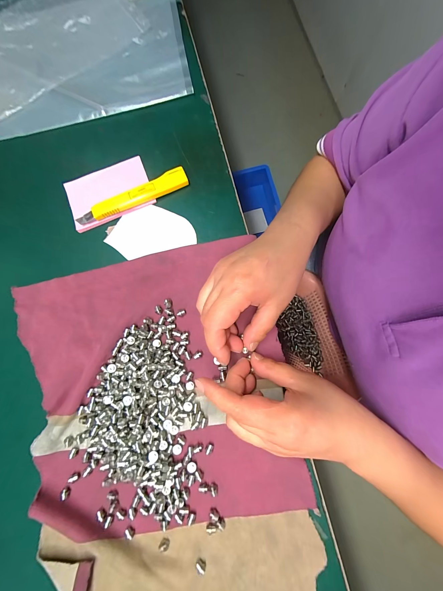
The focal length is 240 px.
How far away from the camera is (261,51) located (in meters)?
1.110

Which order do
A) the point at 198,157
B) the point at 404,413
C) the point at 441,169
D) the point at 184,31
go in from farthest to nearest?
the point at 184,31
the point at 198,157
the point at 404,413
the point at 441,169

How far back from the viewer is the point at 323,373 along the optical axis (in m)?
0.425

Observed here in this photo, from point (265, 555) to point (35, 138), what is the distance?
51.3cm

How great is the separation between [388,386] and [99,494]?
0.935 ft

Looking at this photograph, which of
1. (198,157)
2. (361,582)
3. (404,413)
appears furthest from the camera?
(361,582)

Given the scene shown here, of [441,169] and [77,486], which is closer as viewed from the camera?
[441,169]

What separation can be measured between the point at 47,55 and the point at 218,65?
114.5cm

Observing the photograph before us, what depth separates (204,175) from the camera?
0.285 m

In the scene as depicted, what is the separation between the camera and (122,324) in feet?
0.836

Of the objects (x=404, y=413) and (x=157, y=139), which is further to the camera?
(x=157, y=139)

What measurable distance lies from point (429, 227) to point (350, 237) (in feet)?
0.208

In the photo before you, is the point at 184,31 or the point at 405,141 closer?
the point at 405,141

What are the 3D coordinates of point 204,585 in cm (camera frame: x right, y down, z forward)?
(-1.4, 25.4, 21.3)

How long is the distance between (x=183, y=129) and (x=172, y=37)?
142 mm

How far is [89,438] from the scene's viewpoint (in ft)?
0.772

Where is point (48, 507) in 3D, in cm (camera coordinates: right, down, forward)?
(-15.3, 18.8, 21.6)

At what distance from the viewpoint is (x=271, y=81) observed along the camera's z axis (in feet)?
4.152

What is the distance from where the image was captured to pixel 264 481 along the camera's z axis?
221 millimetres

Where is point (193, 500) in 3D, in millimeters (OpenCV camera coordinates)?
(-26, 188, 223)

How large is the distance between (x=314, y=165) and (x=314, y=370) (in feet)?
1.056

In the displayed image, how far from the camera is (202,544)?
21.8cm

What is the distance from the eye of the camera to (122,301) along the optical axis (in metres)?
0.260
